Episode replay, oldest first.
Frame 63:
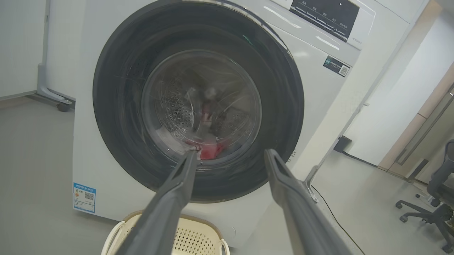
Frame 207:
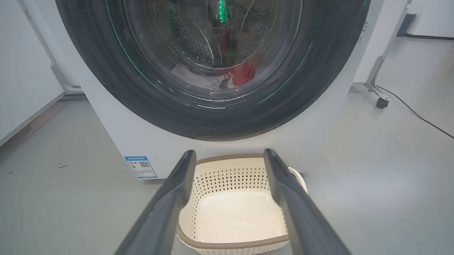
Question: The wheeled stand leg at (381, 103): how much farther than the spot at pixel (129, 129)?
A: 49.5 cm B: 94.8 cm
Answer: A

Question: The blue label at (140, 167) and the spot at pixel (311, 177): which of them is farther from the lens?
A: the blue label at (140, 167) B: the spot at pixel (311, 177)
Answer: B

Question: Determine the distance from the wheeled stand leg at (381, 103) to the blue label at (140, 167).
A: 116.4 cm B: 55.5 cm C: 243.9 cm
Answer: A

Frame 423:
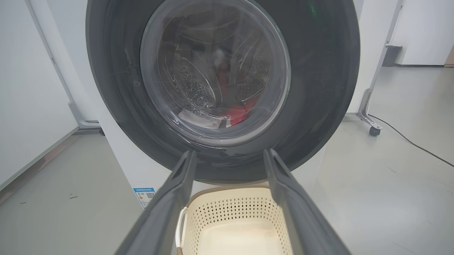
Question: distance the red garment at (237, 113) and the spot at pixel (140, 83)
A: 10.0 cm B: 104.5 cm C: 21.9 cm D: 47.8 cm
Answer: C

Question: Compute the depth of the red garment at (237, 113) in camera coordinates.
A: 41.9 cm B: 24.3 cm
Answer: A

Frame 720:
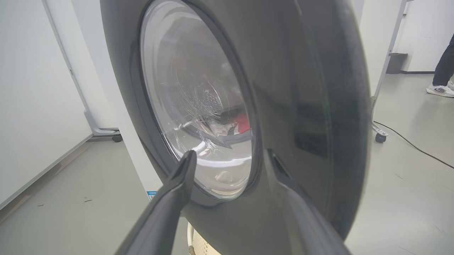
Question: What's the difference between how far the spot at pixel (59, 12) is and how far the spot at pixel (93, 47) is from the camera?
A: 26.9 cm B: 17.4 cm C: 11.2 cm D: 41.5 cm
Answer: D

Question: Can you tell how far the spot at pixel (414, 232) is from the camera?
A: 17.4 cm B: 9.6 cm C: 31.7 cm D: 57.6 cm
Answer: D

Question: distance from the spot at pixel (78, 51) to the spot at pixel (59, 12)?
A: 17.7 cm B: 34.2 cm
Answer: A

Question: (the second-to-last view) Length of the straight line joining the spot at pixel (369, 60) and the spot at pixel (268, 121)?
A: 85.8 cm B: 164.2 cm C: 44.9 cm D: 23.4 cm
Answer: A

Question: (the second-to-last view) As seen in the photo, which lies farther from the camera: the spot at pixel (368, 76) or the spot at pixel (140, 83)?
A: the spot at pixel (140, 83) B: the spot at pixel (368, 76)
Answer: B

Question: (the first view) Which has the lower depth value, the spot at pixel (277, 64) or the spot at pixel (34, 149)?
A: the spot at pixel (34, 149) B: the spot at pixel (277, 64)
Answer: B

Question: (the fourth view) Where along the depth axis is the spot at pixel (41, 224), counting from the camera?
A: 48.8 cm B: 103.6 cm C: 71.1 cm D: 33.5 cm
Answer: A

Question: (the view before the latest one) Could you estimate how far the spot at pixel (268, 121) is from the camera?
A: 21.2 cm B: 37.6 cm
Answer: B

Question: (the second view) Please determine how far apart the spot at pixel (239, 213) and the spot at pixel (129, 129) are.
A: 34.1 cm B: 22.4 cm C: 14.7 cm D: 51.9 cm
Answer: A

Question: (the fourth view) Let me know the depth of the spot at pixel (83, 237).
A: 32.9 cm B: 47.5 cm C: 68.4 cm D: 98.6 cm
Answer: B

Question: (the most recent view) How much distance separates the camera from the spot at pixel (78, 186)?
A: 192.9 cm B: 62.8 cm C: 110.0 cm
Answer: B

